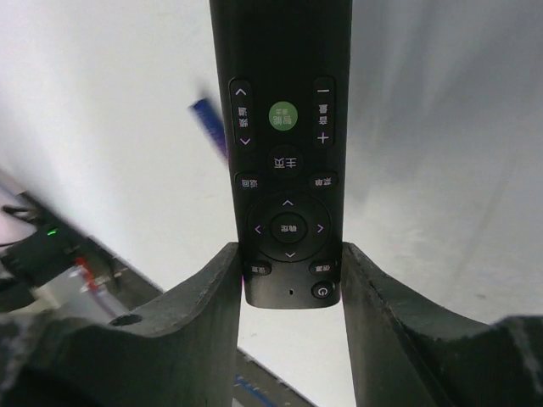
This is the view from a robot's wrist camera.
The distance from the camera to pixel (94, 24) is 22.8 cm.
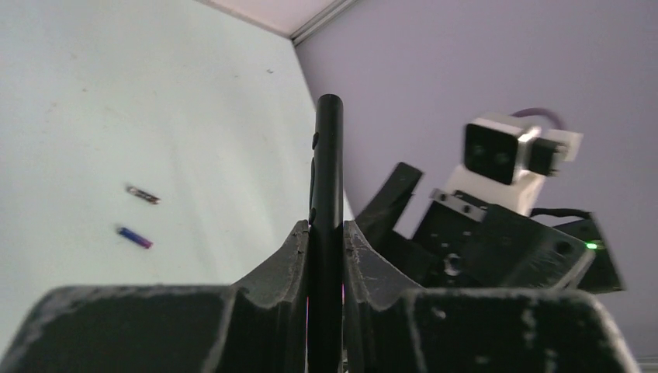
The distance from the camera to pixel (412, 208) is 88.1 cm.
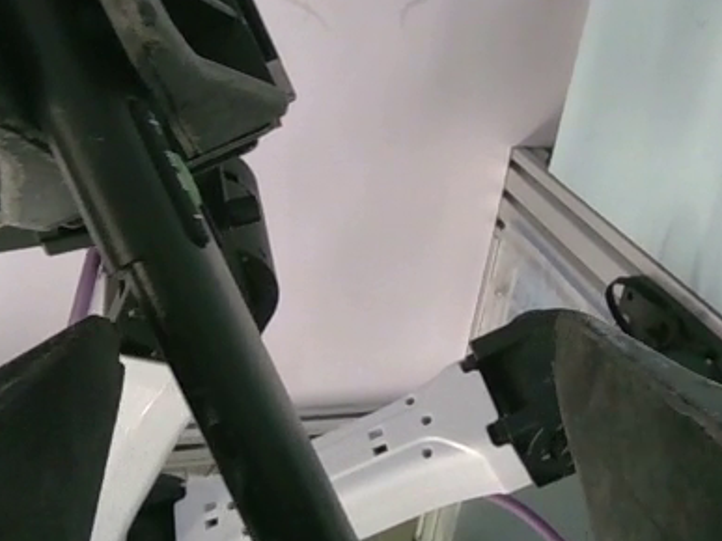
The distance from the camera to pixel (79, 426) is 12.0 cm.
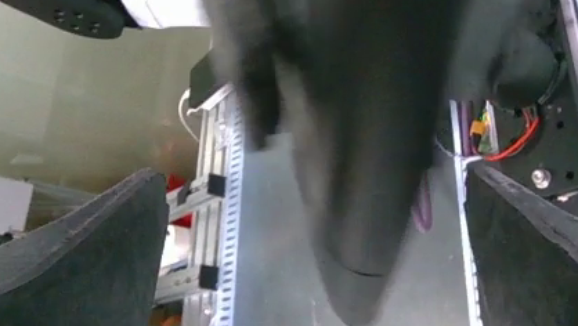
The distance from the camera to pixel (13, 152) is 199.4 cm.
